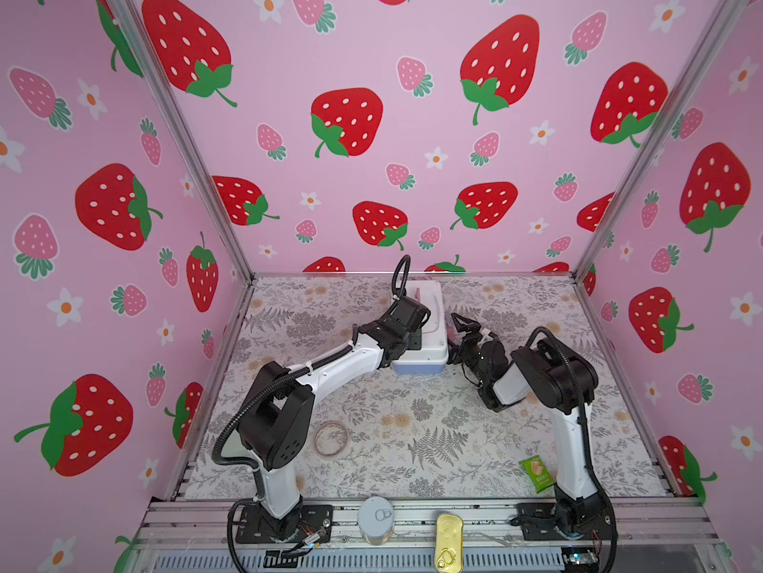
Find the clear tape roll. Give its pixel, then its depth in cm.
(330, 438), 88.2 cm
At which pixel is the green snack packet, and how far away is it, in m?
(541, 479), 0.801 m
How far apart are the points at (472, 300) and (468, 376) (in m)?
0.293
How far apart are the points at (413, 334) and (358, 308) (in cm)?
36.8
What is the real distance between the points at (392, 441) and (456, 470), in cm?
16.8
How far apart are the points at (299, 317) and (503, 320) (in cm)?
65.6
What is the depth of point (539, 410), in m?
0.924
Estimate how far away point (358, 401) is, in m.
0.942
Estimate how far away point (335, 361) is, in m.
0.557
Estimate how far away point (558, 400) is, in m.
0.583
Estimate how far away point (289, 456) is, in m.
0.512
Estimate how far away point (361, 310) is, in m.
1.146
